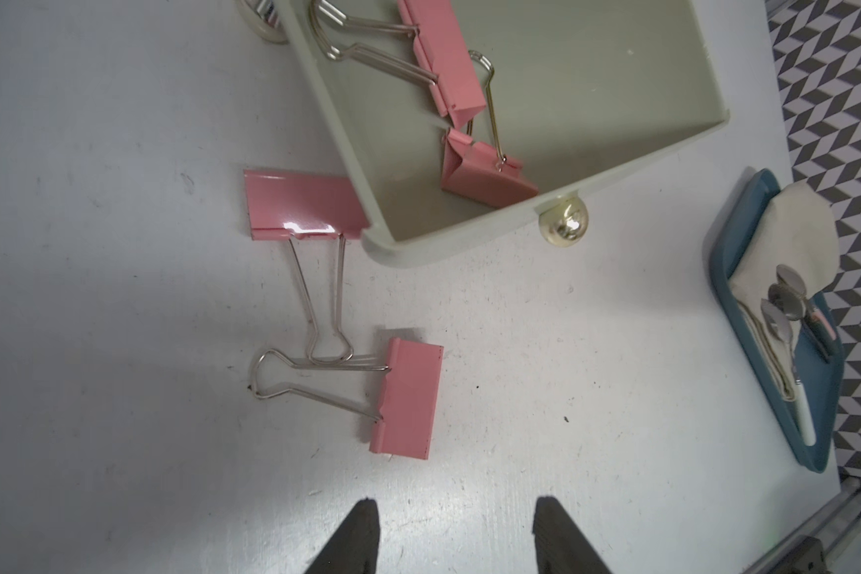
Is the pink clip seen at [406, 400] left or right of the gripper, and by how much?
left: 1.6 cm
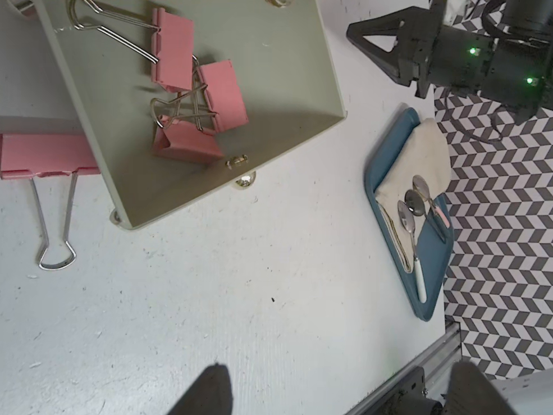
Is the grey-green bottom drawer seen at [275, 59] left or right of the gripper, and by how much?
left: 3.9 cm
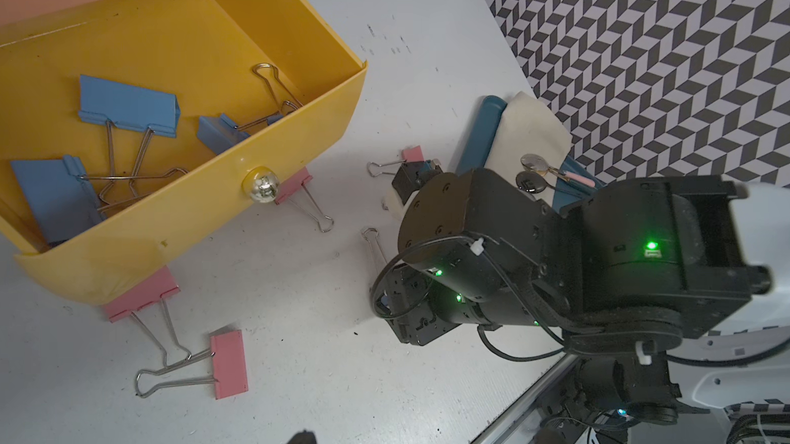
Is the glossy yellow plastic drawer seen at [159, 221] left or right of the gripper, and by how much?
left: 13.4 cm
